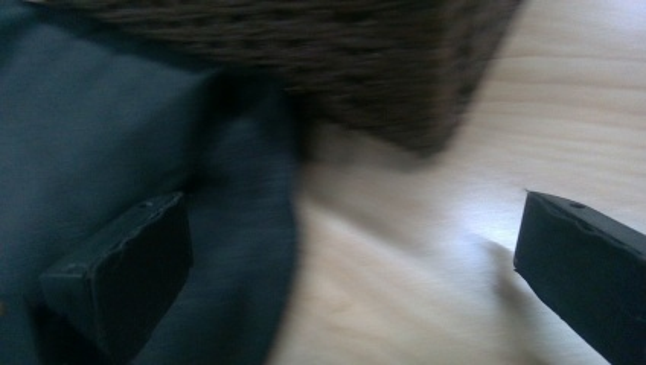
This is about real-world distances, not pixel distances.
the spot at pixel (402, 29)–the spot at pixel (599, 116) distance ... 3.7 inches
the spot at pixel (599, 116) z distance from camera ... 4.8 inches
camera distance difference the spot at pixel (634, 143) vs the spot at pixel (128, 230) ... 1.9 inches
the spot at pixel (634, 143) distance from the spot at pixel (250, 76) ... 5.6 inches
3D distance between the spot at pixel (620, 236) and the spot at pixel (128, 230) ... 3.7 inches
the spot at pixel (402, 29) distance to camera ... 3.1 inches
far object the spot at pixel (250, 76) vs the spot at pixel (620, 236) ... the spot at pixel (250, 76)
